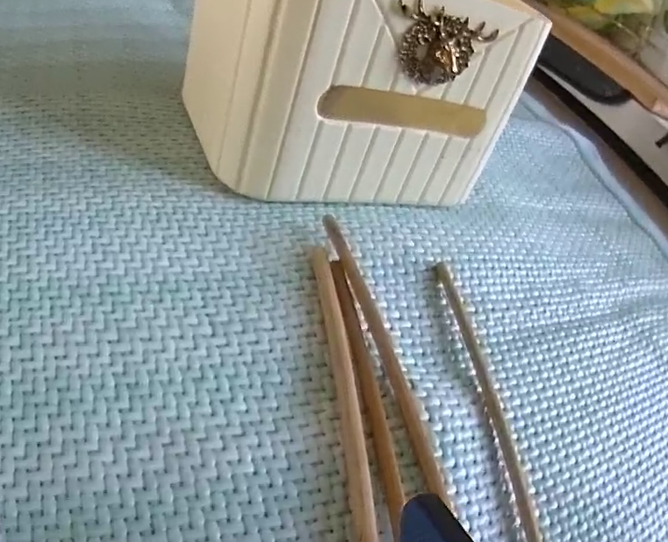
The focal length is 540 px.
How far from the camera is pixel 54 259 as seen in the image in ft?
0.645

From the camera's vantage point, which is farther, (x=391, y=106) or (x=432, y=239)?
(x=432, y=239)

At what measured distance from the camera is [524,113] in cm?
51.1

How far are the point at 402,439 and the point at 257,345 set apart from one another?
0.063 m

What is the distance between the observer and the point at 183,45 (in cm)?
38.8

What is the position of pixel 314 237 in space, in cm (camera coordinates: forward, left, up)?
(25.1, 0.9, 1.6)

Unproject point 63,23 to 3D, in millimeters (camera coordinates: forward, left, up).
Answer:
(377, 207, 216)

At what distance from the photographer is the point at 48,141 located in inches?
9.99

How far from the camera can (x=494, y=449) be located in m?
0.199

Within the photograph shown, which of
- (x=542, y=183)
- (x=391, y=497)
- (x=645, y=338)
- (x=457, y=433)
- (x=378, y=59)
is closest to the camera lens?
(x=391, y=497)

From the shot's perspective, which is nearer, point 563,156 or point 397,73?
point 397,73

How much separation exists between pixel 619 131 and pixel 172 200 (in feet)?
1.719

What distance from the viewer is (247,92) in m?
0.227

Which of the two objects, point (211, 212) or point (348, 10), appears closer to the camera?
point (348, 10)

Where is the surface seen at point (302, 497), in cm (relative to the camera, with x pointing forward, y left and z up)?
(16.0, 0.8, -7.1)

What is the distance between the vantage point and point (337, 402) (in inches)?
7.56

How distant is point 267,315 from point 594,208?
0.327 metres

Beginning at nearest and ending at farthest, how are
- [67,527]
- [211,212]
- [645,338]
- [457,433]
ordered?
[67,527]
[457,433]
[211,212]
[645,338]

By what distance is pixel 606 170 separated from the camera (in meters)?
0.488

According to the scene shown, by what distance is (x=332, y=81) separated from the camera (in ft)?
0.738

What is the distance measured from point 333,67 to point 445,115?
0.229ft

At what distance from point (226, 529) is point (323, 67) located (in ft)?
0.587

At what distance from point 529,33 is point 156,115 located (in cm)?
21.1
